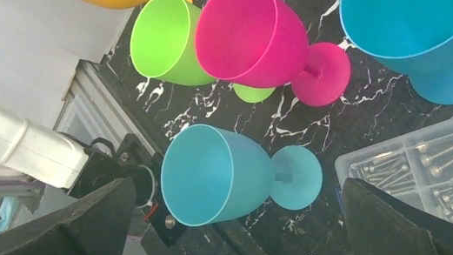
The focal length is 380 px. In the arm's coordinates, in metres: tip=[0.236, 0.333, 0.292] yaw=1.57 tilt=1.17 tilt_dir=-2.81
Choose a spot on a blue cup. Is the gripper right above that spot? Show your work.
Blue cup: pixel (414, 8)
Spot straight below the gripper: (409, 195)
Error right in the image ≈ 0.038 m
Error up in the image ≈ 0.141 m
Image right, in the arm's axes = (cos(yaw), sin(yaw)) = (cos(1.57), sin(1.57)) = (0.001, 1.000)
Image up, in the arm's axes = (-sin(yaw), cos(yaw)) = (-1.000, 0.001)
Move = error right · image right + error up · image up = 0.038 · (0.001, 1.000) + 0.141 · (-1.000, 0.001) = (-0.141, 0.038) m
Target = tip + move = (0.236, 0.333) + (-0.141, 0.038) = (0.095, 0.371) m
Distance to move = √((-0.141)² + 0.038²) = 0.146 m
Lined up (within 0.02 m)? 0.146 ≥ 0.02, so no
